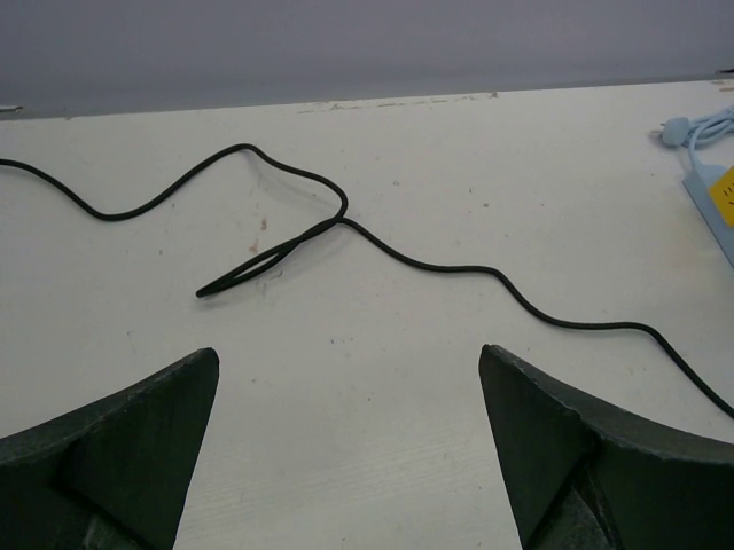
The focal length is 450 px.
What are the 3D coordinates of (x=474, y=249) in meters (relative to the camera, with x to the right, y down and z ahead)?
(0.109, -0.032, 0.489)

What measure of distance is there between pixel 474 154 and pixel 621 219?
194 mm

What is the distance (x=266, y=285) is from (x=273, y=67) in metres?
0.322

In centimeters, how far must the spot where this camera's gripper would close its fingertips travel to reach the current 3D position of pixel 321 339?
27.3

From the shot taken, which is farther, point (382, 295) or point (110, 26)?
point (110, 26)

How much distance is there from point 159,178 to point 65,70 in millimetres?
191

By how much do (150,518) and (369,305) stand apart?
34.5 centimetres

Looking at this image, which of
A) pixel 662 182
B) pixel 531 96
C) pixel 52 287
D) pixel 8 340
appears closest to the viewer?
pixel 8 340

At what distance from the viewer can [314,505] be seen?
1.121ft

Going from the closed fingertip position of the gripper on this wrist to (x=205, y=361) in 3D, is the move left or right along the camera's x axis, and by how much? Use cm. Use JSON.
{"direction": "left", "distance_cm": 4.3}

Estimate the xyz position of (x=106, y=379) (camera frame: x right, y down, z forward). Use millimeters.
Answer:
(-229, 86, 377)

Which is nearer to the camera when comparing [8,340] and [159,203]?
[8,340]

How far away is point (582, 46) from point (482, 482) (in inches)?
24.84

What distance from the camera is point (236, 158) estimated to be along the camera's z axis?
529 millimetres

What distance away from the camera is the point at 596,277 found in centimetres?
48.4

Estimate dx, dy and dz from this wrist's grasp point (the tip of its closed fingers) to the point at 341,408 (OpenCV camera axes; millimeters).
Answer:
(-20, 87, 235)

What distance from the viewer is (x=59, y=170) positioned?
1.622 feet

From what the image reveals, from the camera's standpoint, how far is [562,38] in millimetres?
640

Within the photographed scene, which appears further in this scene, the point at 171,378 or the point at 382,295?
the point at 382,295

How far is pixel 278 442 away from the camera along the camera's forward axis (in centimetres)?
36.4

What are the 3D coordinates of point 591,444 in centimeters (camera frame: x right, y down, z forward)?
(3.8, 2.9, 7.8)

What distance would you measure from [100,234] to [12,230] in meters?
0.085

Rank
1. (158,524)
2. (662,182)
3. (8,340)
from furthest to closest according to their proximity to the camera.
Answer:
(662,182)
(8,340)
(158,524)

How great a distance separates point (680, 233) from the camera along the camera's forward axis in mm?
532

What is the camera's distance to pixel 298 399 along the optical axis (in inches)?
15.13

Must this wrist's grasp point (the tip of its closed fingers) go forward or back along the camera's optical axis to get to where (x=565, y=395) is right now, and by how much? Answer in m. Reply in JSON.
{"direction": "back", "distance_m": 0.049}

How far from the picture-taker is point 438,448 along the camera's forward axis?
373 mm
